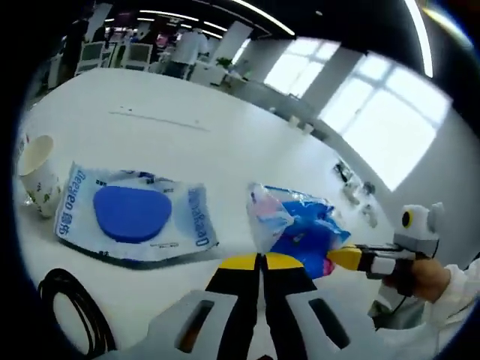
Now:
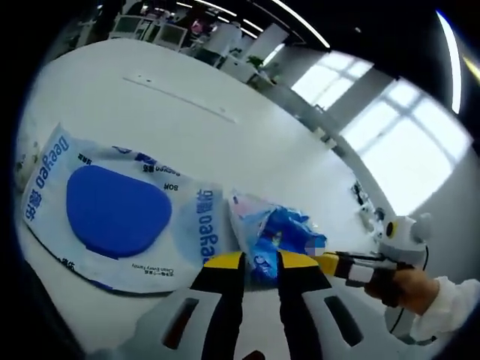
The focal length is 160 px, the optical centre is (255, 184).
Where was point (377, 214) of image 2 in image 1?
[366, 189]
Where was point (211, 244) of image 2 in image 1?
[200, 220]
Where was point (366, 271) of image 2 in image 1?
moved
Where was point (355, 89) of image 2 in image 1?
[326, 71]
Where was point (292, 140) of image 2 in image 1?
[264, 134]
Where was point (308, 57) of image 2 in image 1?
[275, 48]
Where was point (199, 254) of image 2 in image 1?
[194, 230]
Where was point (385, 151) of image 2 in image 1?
[364, 126]
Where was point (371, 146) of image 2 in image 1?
[350, 124]
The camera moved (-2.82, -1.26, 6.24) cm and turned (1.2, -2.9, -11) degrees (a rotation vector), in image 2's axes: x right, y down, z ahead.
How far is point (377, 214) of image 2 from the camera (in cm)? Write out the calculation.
Match in image 1: (366, 189)
Lens distortion: too large to triangulate
Depth ≈ 103.1 cm
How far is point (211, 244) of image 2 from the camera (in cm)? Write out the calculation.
Match in image 1: (200, 220)
Lens distortion: small
With the camera's turn undone = (200, 220) rotated by (-1.2, 2.9, 11) degrees = (203, 213)
Shift in y = 213 - 244 = -31 px
Pixels from centre = 213 - 184 = 29 px
Depth = (focal length * move down - pixels from centre * move ahead) / shift = (160 * (-1.26) - 29 * 6.24) / (-31) = (-201.6 - 180.96) / (-31) = -382.56 / (-31) = 12.3 cm
